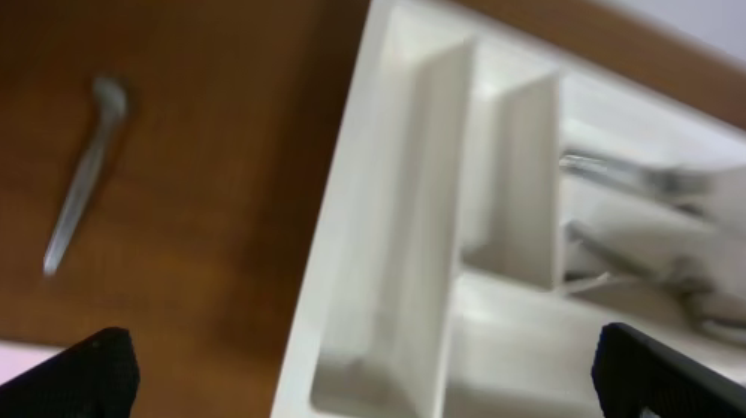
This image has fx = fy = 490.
- Checking alignment with the thin metal utensil @ (106, 88): does the arm go left or right?
- Left.
- gripper pushed 100 mm where it points... still short of the thin metal utensil @ (106, 88)? (yes/no)
- Yes.
